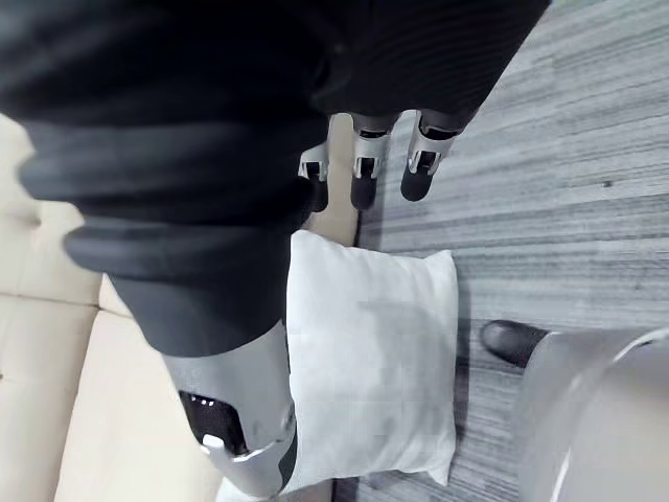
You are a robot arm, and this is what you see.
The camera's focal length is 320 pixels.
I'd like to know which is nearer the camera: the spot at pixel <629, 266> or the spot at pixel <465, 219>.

the spot at pixel <629, 266>

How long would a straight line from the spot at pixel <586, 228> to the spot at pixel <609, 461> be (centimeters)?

47.0 cm

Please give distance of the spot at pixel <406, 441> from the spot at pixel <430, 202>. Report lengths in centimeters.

47.5 cm

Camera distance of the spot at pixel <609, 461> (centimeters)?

18.3 cm

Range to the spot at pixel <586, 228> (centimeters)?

52.6 cm

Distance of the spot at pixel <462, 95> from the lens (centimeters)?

8.2 cm

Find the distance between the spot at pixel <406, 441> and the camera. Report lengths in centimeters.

51.4 cm

